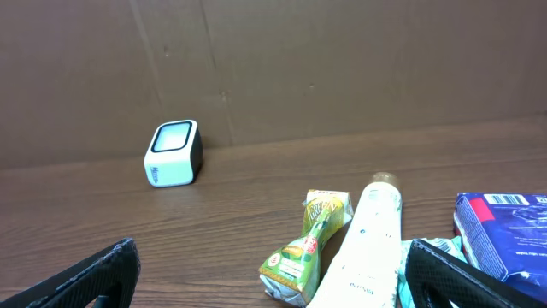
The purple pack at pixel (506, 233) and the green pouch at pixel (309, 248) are 17 centimetres apart.
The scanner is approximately 11 centimetres in width.
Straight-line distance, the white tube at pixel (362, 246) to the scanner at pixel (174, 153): 36 centimetres.
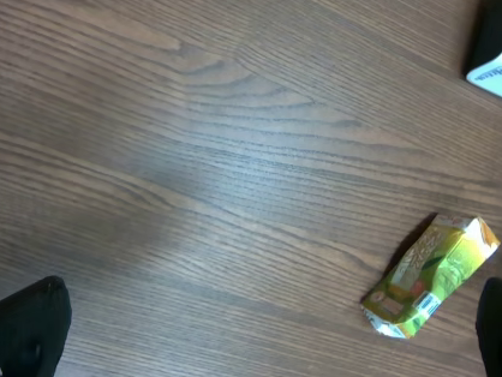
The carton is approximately 6 centimetres in width.
